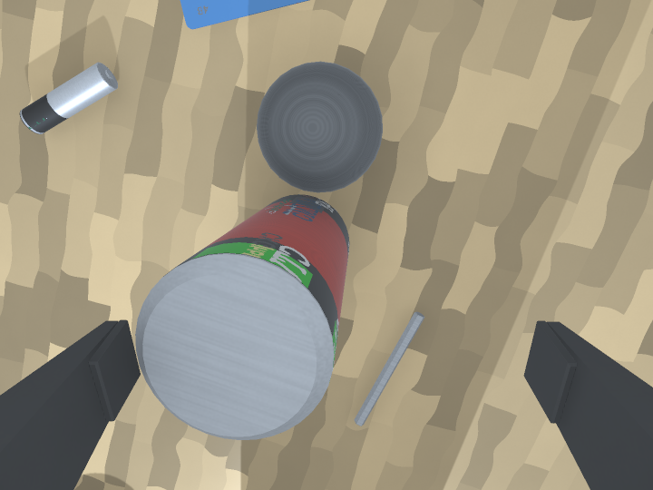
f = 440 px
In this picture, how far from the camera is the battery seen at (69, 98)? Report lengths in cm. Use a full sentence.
Looking through the camera, the battery seen at (69, 98) is about 21.9 centimetres away.
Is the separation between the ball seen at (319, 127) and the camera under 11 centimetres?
no
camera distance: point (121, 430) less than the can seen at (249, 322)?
no
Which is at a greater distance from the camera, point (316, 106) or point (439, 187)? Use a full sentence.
Of point (316, 106) and point (439, 187), the more remote from the camera is point (439, 187).
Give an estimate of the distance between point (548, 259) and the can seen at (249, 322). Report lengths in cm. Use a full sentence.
The vector from point (548, 259) to the can seen at (249, 322) has a length of 18.5 centimetres.
